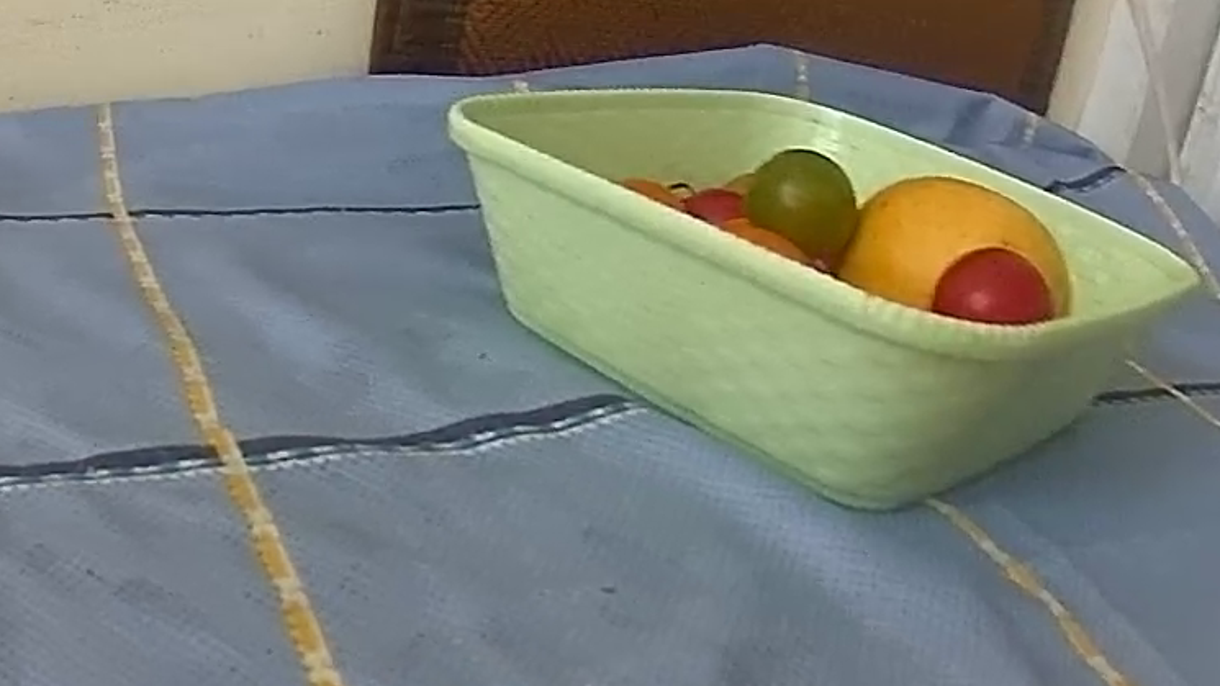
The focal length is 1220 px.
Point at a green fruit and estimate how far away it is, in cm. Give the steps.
Location: (803, 194)
Edge pixels: (757, 170), (854, 226)
Size in the image = sqrt((854 - 757)**2 + (226 - 170)**2) = 112 px
Physical size ~ 2.7 cm
Distance from the camera = focal length * physical size / size in the image = 1220 * 2.7 / 112 = 29.4 cm
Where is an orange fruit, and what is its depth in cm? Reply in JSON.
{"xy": [921, 223], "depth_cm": 27.5}
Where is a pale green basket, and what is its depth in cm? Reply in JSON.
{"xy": [876, 400], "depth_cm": 24.2}
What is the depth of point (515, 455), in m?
0.261
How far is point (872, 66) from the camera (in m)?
0.552
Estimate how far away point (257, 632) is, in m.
0.199
